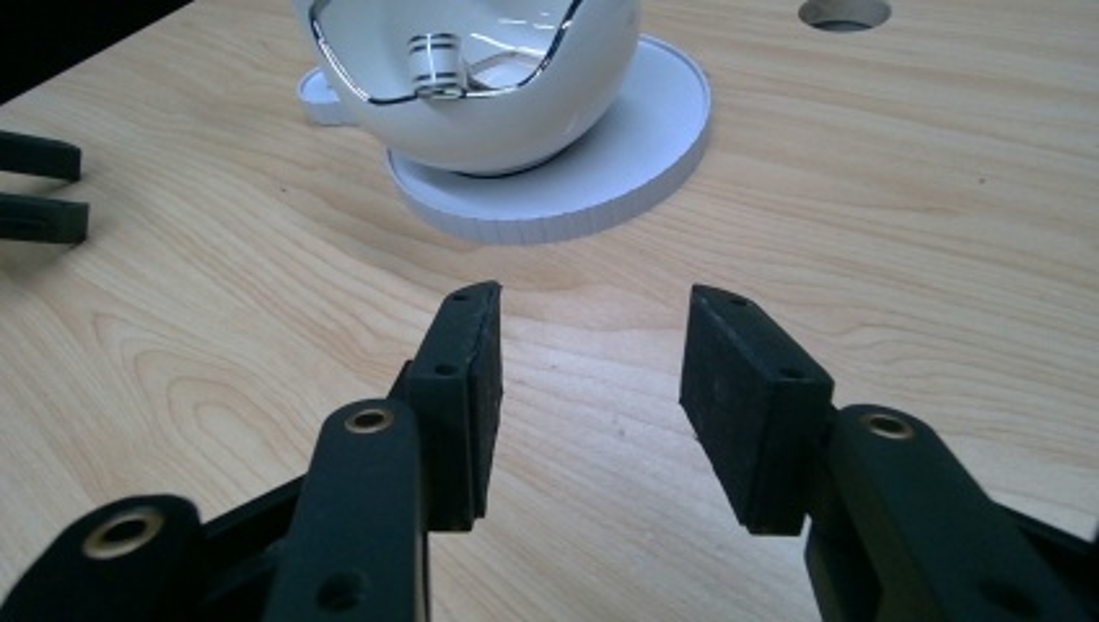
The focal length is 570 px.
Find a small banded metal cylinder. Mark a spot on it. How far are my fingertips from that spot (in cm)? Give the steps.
Where the fingertips would meet: at (593, 343), depth ≈ 11.2 cm
Small banded metal cylinder: at (436, 66), depth ≈ 18.9 cm
Forward = object depth - fingertip depth = 18.9 - 11.2 = 7.7 cm
Right of the fingertips ≈ -4.6 cm
Down from the fingertips ≈ -8.9 cm
Total distance = √(forward² + right² + down²) = √(7.7² + (-4.6)² + (-8.9)²) = 12.6 cm
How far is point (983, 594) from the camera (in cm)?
4.8
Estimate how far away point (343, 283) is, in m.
0.256
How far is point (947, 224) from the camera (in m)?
0.221
